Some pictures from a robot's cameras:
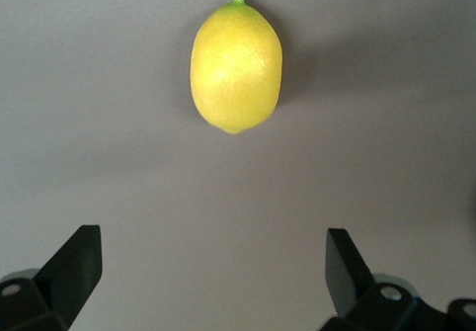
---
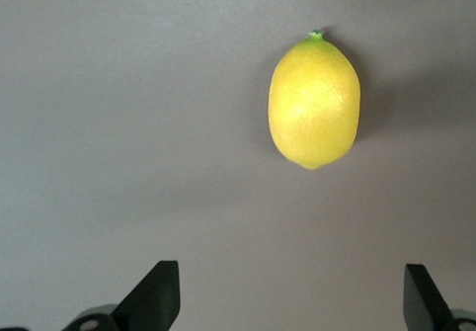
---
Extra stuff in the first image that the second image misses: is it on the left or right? right
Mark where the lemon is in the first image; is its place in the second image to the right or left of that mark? right
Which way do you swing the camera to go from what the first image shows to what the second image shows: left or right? left
